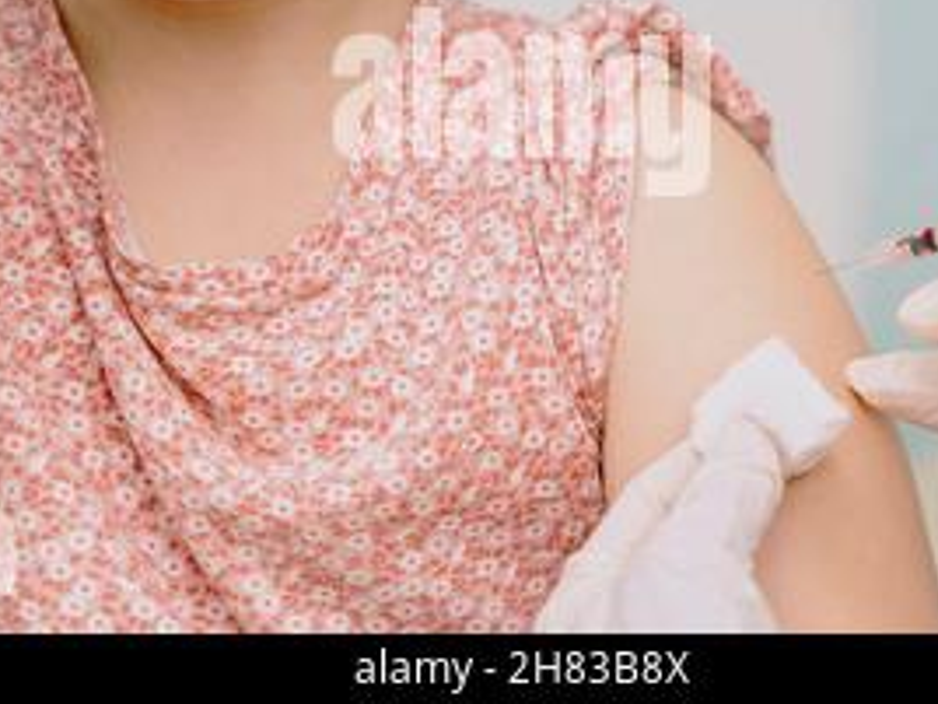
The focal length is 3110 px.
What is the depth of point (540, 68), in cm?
81.4
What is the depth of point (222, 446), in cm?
76.7
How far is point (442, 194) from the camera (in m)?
0.80
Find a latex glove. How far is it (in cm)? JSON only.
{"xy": [701, 513], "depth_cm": 67.6}
